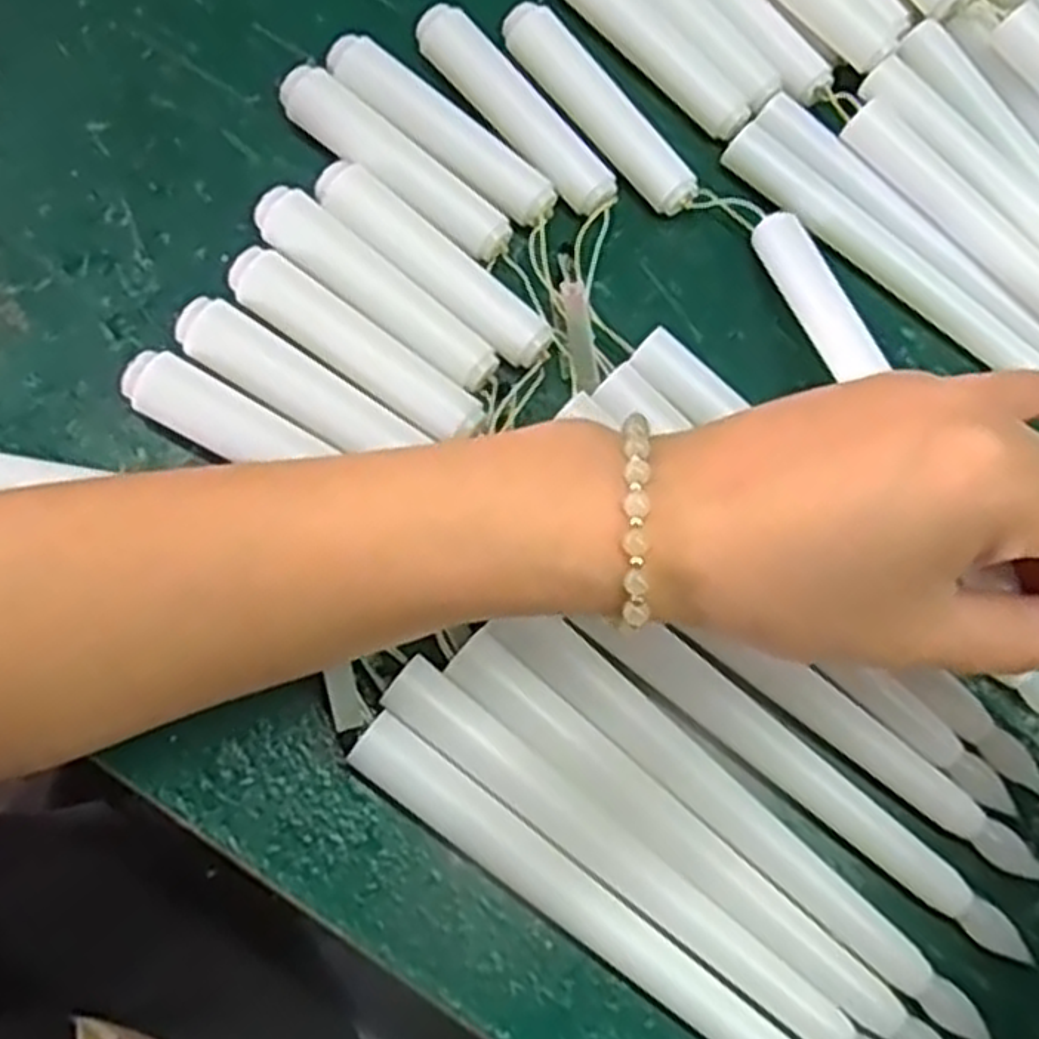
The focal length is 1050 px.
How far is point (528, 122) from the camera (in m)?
0.341
